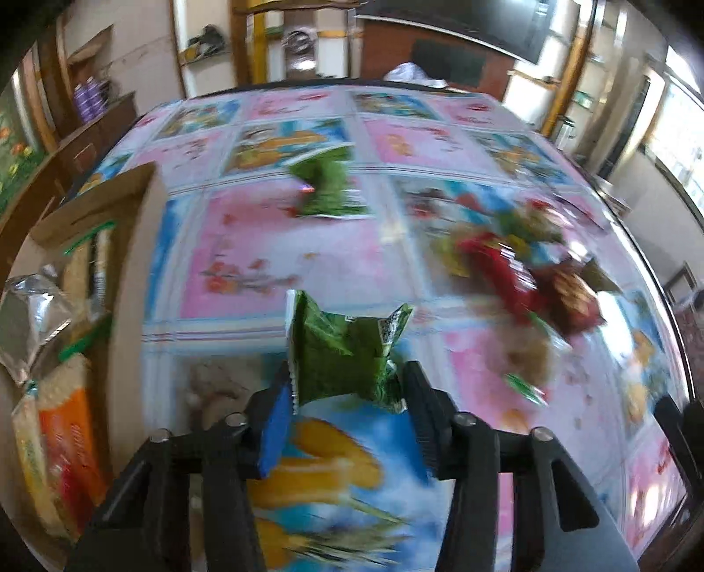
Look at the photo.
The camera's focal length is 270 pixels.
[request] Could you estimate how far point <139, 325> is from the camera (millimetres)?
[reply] Depth: 122 millimetres.
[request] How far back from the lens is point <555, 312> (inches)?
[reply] It's about 5.5 inches away.
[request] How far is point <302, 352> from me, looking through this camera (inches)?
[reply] 4.1 inches, roughly.
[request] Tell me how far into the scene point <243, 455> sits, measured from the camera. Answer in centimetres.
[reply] The camera is 6.2 centimetres from point <243, 455>.
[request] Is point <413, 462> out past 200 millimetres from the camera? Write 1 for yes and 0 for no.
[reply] 0
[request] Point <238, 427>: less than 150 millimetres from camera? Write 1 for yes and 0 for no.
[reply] 1
